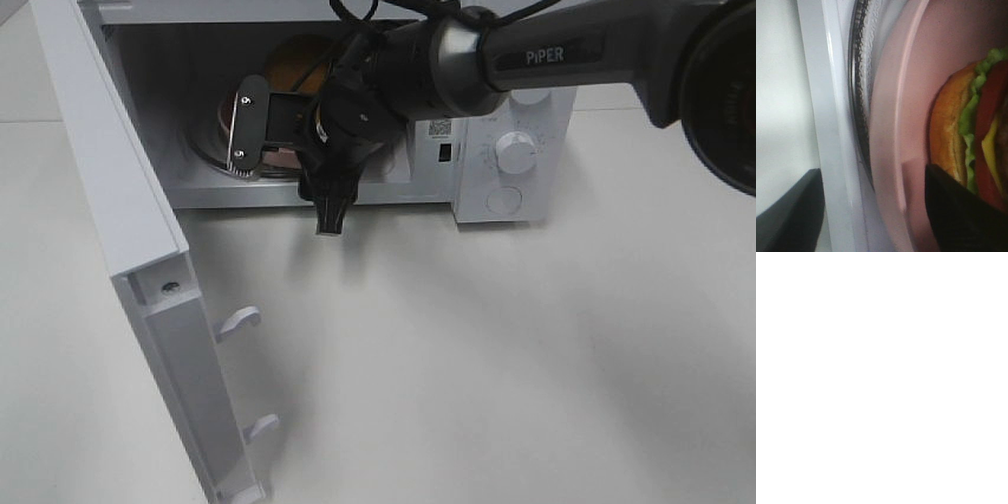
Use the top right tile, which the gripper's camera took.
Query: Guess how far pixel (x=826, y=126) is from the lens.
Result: 13.9 centimetres.
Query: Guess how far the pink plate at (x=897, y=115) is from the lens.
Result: 10.2 centimetres.
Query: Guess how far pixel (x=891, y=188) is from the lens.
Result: 10.9 centimetres.
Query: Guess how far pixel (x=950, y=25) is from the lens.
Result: 16.4 centimetres.
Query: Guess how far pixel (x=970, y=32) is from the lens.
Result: 17.7 centimetres.
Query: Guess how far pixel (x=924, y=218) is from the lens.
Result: 14.3 centimetres.
